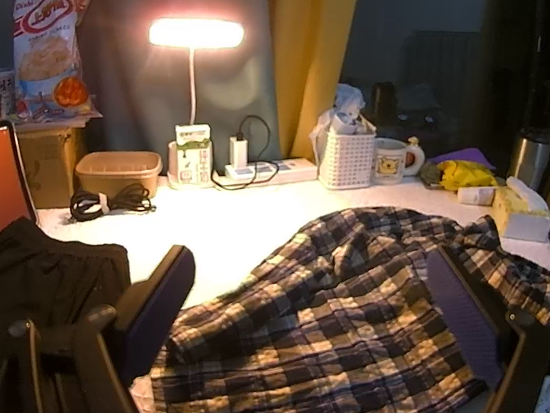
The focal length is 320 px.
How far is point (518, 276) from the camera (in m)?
0.281
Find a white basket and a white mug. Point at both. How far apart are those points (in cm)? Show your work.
White basket: pixel (347, 164), depth ≈ 62.4 cm
White mug: pixel (390, 167), depth ≈ 66.1 cm
Offset in the image plane ≈ 9.7 cm
Depth offset = 66.1 − 62.4 = 3.7 cm
Distance = √(offset in the image plane² + depth offset²) = √(9.7² + 3.7²) = 10.4 cm
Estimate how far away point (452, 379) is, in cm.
21.1
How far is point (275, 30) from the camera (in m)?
0.576
